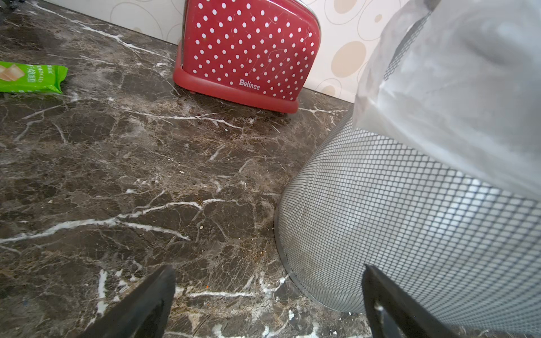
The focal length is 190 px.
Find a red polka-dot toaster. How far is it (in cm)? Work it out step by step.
Pixel: (248, 46)
Edge pixels: (183, 37), (313, 60)
Size in the image = √((313 - 183)² + (60 - 37)²) = 132 px
Physical size ≈ 24.0 cm
Depth = focal length × physical size / size in the image = 190 × 24.0 / 132 = 34.5 cm
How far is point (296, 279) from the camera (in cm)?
27.0
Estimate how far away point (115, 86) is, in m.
0.324
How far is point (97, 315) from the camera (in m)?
0.187
